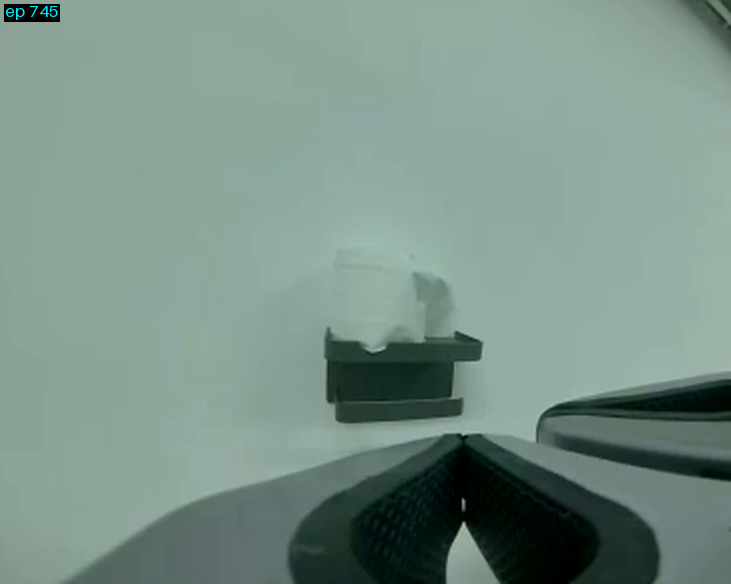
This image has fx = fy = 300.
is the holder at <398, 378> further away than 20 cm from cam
yes
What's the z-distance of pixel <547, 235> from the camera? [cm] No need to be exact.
around 42 cm
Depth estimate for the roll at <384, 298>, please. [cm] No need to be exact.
around 29 cm
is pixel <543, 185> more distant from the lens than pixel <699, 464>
yes
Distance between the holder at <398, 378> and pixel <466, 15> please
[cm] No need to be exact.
around 63 cm
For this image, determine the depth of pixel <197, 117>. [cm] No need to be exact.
around 38 cm
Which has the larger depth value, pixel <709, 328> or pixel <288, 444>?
pixel <709, 328>
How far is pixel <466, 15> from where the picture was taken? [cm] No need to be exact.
around 42 cm
